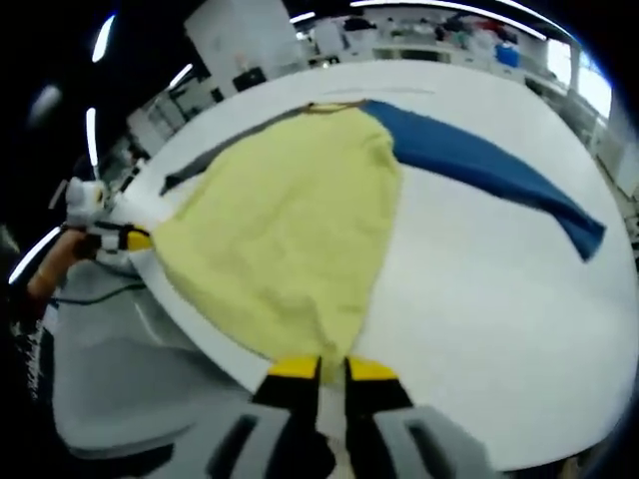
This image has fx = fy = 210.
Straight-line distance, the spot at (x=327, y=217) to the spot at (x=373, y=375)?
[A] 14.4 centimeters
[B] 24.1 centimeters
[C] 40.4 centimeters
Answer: A
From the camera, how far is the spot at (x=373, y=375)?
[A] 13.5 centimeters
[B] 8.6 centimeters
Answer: B
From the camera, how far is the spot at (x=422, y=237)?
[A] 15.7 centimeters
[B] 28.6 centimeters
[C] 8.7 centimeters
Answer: A
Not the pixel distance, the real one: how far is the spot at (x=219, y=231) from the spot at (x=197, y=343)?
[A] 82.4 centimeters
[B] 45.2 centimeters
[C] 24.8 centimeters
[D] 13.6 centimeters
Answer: D
